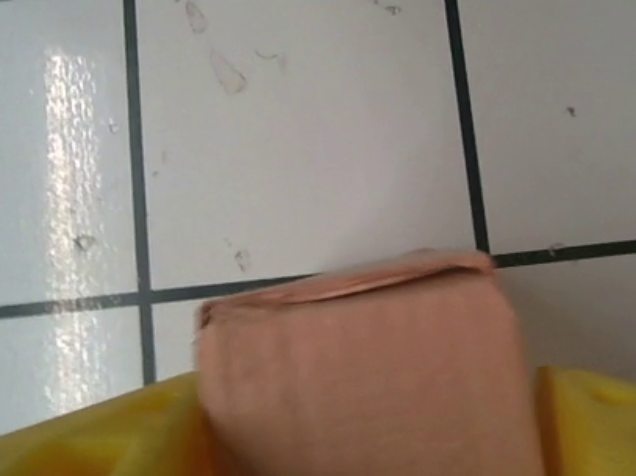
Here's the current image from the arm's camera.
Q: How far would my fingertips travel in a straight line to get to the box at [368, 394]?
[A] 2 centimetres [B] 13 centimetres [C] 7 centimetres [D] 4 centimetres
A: A
